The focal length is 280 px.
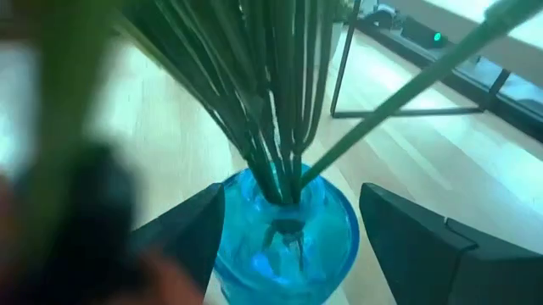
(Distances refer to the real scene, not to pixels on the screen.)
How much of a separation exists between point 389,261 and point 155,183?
0.20 m

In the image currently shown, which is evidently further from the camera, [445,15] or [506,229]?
[506,229]

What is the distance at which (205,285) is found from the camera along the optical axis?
0.275ft

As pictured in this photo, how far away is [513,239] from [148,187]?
0.962ft

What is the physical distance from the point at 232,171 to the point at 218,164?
0.02m

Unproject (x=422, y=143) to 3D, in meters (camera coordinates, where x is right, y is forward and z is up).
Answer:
(0.164, 0.298, 0.010)

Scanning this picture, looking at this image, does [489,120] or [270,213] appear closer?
[270,213]

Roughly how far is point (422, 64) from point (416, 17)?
1.059 feet

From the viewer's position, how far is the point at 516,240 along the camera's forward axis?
0.685 feet

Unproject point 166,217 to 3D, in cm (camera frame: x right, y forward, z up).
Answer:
(-2.8, 7.4, -1.7)

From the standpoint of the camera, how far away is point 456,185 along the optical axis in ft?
0.82

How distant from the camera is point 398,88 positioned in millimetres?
392

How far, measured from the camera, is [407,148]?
289 mm

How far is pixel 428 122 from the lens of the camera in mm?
329

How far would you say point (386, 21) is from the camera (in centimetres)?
56.2

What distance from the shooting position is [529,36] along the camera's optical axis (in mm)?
114

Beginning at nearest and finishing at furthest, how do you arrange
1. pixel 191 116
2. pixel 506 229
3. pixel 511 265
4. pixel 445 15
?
pixel 511 265, pixel 445 15, pixel 506 229, pixel 191 116
